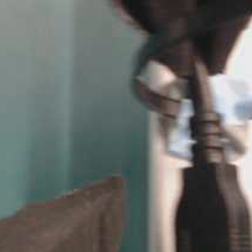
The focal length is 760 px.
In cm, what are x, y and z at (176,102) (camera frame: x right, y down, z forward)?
(1.1, -0.5, 17.3)

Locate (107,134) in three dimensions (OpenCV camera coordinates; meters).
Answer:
(-0.005, 0.002, 0.209)

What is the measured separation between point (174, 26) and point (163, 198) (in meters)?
0.06

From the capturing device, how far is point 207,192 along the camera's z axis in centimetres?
14.7

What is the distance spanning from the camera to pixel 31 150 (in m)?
0.21

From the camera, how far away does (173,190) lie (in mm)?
183

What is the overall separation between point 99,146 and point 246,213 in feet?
0.23

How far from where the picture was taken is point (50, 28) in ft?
0.71

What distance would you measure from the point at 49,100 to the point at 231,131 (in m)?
0.06

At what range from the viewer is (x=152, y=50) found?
14.6cm

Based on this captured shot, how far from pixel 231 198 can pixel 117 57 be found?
81mm

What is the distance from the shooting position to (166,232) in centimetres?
18.2

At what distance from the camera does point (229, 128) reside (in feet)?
0.59

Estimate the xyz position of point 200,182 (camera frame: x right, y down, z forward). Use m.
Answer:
(0.015, 0.011, 0.148)

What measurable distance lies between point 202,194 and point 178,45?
2.9cm

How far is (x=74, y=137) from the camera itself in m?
0.21

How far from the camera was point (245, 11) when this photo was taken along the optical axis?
0.13m

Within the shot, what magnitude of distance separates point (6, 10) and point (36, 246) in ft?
0.43
